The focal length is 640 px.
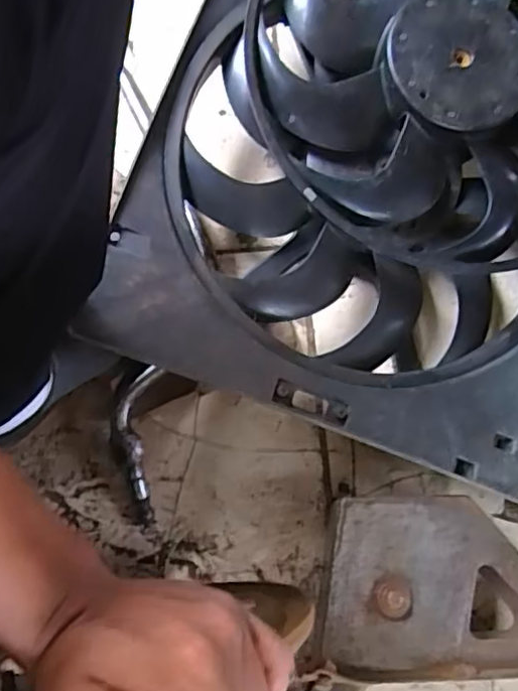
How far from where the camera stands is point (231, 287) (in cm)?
56.1

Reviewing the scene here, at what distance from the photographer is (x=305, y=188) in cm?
51.5

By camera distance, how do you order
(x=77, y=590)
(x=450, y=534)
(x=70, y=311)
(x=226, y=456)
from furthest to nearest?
(x=226, y=456) → (x=450, y=534) → (x=70, y=311) → (x=77, y=590)

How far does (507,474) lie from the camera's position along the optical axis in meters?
0.543

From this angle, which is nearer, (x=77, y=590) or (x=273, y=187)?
(x=77, y=590)

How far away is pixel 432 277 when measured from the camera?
1.999 feet

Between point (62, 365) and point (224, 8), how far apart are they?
1.145 ft

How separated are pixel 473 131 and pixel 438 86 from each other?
0.048 m

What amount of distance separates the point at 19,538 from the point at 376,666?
331mm

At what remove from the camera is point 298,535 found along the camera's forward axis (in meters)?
0.596

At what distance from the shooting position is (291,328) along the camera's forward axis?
2.005 ft

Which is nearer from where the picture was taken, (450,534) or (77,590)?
(77,590)

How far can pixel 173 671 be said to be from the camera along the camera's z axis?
27.2 centimetres

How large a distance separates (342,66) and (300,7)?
0.206ft

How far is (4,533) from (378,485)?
38.0 cm

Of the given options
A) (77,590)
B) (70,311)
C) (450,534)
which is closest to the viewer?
(77,590)

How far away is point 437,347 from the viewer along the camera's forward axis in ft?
2.015

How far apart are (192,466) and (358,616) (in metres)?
0.193

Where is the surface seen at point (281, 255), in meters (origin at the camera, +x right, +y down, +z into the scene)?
(0.022, -0.086, 0.600)

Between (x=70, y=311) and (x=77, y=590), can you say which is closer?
(x=77, y=590)

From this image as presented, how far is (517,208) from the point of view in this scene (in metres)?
0.568

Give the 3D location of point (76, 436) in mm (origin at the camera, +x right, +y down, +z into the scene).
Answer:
(-171, 84, 606)

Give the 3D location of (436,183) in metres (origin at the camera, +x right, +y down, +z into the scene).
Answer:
(0.157, -0.143, 0.550)
